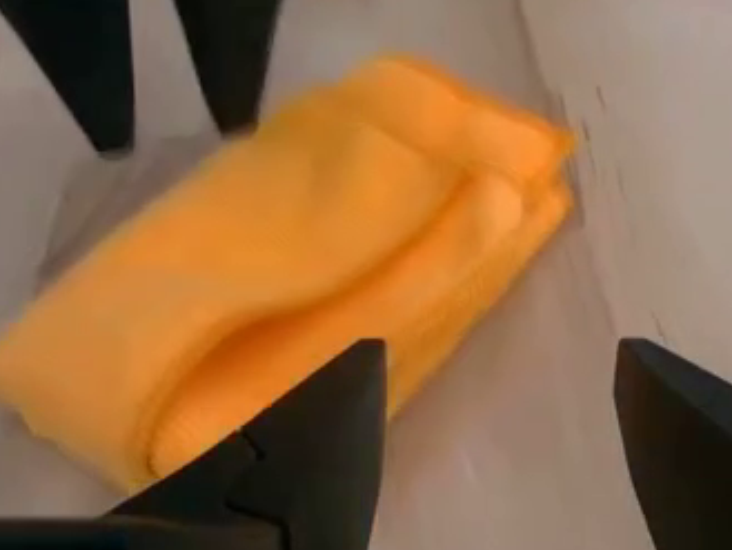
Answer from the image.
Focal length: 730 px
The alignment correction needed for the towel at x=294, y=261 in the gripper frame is 54mm left and 21mm down.
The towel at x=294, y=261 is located 111mm from the end effector's fingertips.
